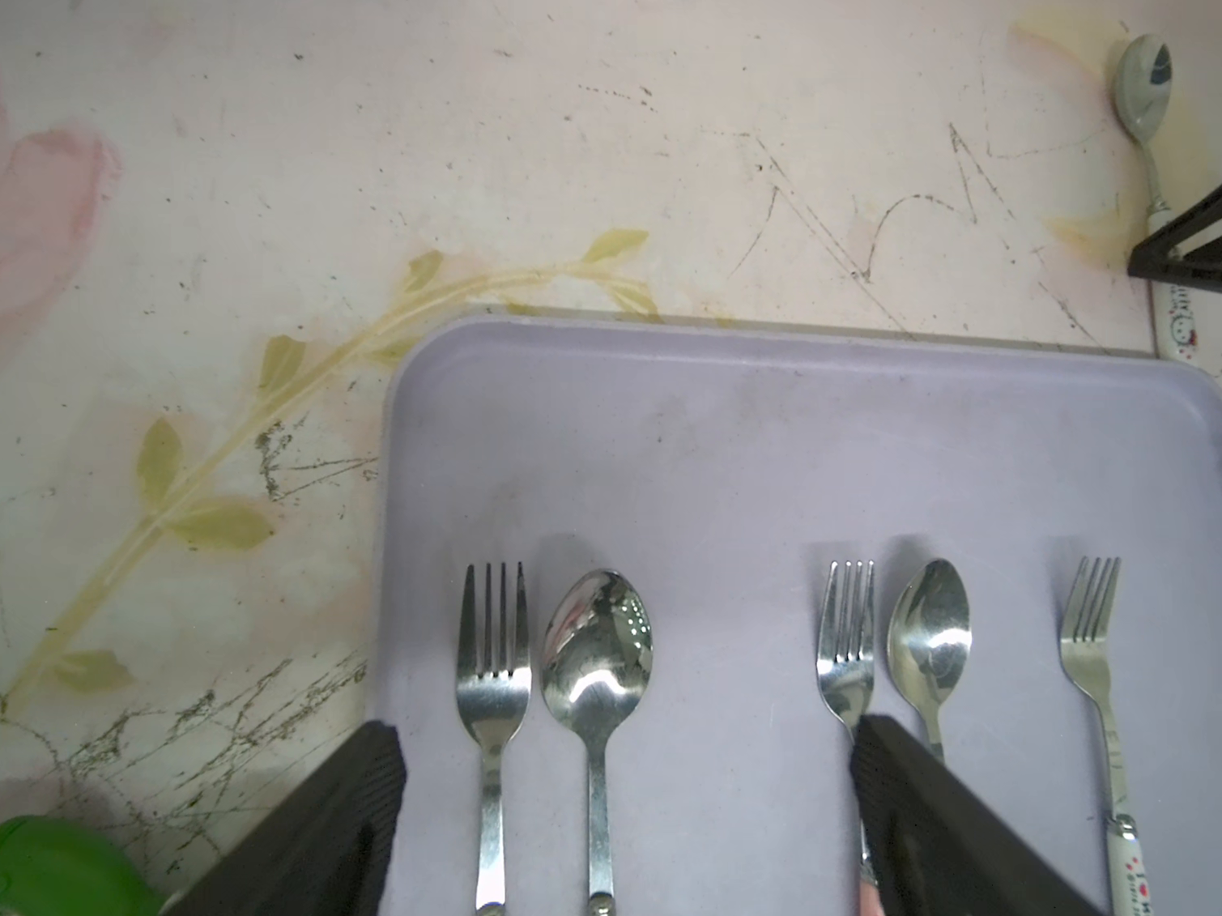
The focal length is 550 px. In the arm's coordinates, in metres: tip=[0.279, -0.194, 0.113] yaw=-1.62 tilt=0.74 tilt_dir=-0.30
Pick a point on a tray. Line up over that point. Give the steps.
Tray: at (699, 458)
Going straight down, the gripper lands at: (574, 678)
Gap right in the picture: about 0.048 m
Gap up in the picture: about 0.070 m
Picture right, in the arm's axes = (cos(yaw), sin(yaw)) = (cos(-1.62), sin(-1.62)) = (-0.049, -0.999)
Picture up, in the arm's axes = (-sin(yaw), cos(yaw)) = (0.999, -0.049)
Move = gap right * picture right + gap up * picture up = 0.048 * (-0.049, -0.999) + 0.070 * (0.999, -0.049) = (0.068, -0.051) m
New position = tip + move = (0.279, -0.194) + (0.068, -0.051) = (0.347, -0.245) m
Distance to move = sqrt(0.068^2 + (-0.051)^2) = 0.085 m
Lined up before moving (within 0.02 m)? 0.085 >= 0.02, so no
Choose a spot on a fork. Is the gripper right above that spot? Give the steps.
Fork: at (1087, 613)
Going straight down, the gripper lands at: (574, 678)
Gap right in the picture: about 0.224 m
Gap up in the picture: about 0.014 m
Picture right, in the arm's axes = (cos(yaw), sin(yaw)) = (cos(-1.62), sin(-1.62)) = (-0.049, -0.999)
Picture up, in the arm's axes = (-sin(yaw), cos(yaw)) = (0.999, -0.049)
Move = gap right * picture right + gap up * picture up = 0.224 * (-0.049, -0.999) + 0.014 * (0.999, -0.049) = (0.003, -0.224) m
New position = tip + move = (0.279, -0.194) + (0.003, -0.224) = (0.282, -0.418) m
Distance to move = sqrt(0.003^2 + (-0.224)^2) = 0.224 m
Lined up (within 0.02 m)? 0.224 >= 0.02, so no
